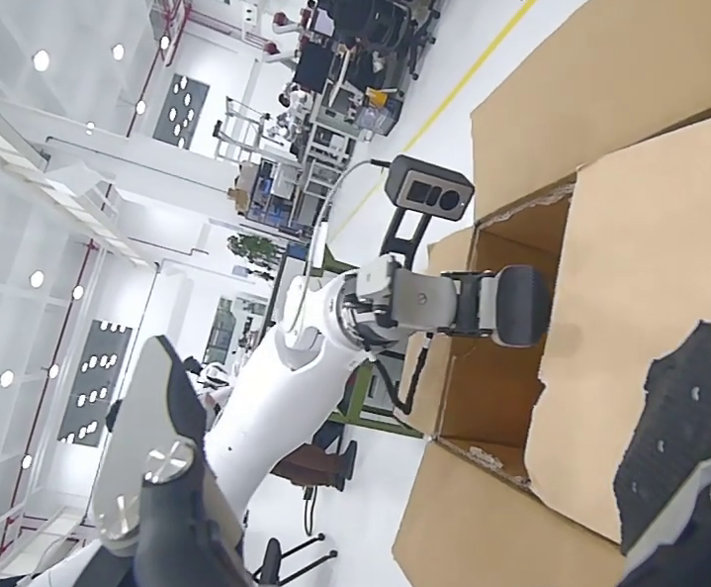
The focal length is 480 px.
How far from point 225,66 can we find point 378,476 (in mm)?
6022

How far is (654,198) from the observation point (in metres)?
0.251

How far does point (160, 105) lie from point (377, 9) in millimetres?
3704

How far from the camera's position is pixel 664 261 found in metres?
0.235

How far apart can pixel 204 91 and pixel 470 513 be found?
7.313 metres

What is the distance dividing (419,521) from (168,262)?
7.040m

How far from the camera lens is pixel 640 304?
0.243 meters

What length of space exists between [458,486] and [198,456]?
0.349m

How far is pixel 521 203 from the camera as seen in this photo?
0.421 metres

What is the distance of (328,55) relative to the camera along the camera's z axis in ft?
16.000

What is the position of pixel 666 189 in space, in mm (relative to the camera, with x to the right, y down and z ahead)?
(174, -59, 244)

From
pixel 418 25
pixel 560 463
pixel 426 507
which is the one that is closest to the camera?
pixel 560 463

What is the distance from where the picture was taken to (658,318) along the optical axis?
0.752 feet

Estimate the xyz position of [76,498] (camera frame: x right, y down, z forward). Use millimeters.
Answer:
(-3684, 2710, 6457)

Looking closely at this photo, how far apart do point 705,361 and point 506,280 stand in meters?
0.264

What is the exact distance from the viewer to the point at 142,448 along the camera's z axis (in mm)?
90

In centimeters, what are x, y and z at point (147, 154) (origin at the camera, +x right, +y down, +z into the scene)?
(-247.4, -162.9, 600.7)

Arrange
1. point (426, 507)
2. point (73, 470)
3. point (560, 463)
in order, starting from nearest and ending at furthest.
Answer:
point (560, 463) → point (426, 507) → point (73, 470)

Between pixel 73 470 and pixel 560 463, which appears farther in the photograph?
pixel 73 470

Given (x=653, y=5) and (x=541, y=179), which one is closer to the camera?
(x=653, y=5)

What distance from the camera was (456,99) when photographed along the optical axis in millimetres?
3498

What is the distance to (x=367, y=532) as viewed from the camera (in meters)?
2.701

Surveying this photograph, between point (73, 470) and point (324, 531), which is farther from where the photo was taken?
point (73, 470)
